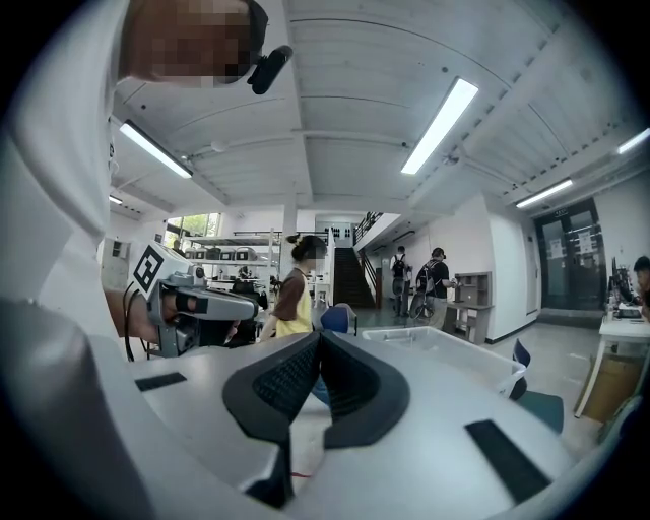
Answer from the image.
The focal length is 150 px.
Which is nearest the camera out of point (x=335, y=150) and point (x=468, y=262)?
=> point (x=335, y=150)
By what amount is point (x=266, y=163) deeper than point (x=341, y=140)? Round it. Write numbers in words.
=> thirty-eight centimetres
Between point (x=337, y=252) and point (x=333, y=182), which is nearer the lens?
=> point (x=333, y=182)
Estimate depth: point (x=412, y=200). Round it. Write numbers in words.
=> two hundred seventy-three centimetres
